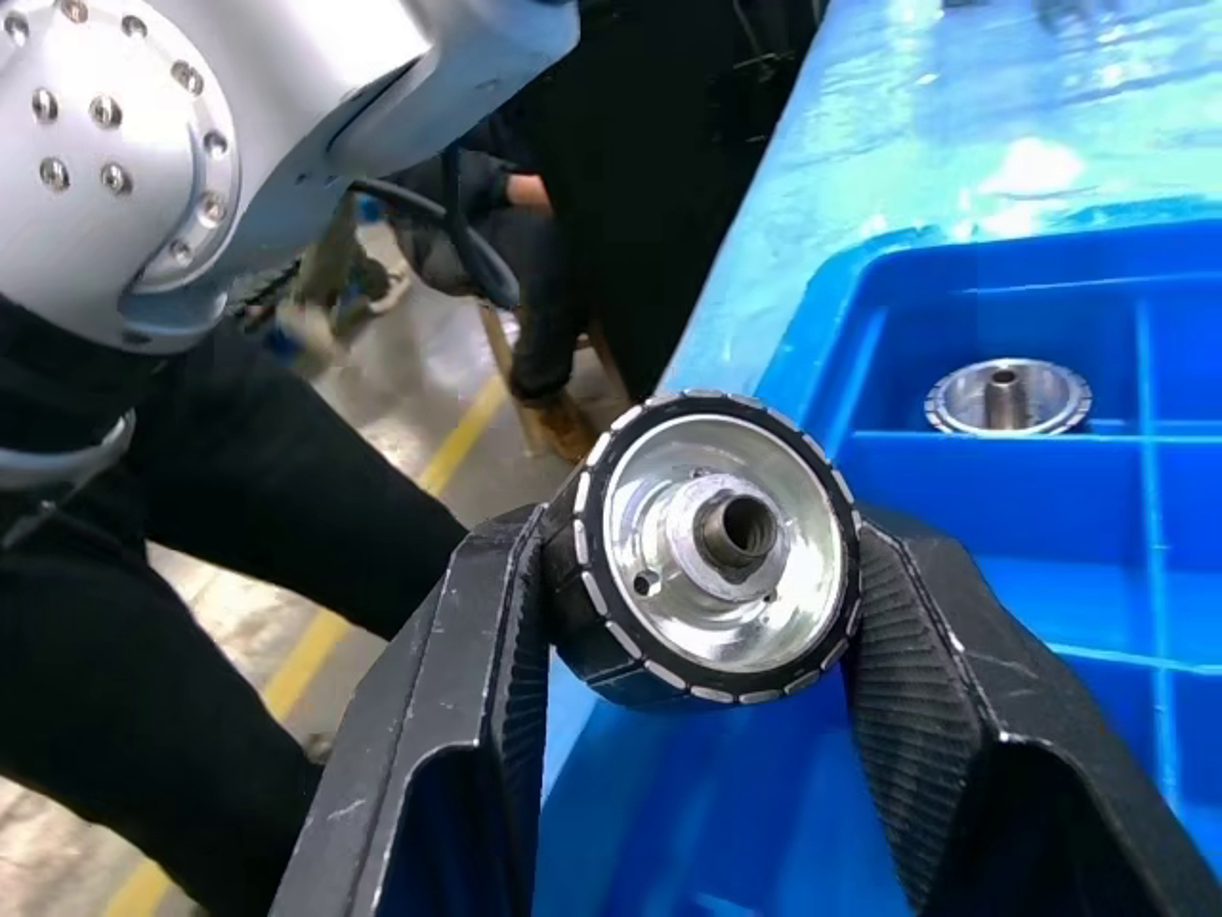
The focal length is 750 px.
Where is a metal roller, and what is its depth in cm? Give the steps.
Location: (701, 562)
Edges: (545, 549), (858, 549)
Span in the image = 858 - 545 = 313 px
Real span ≈ 3.6 cm
Depth = focal length * real span / span in the image = 750 * 3.6 / 313 = 8.6 cm
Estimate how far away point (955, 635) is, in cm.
6.6
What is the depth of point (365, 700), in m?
0.065
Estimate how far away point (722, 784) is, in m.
0.105
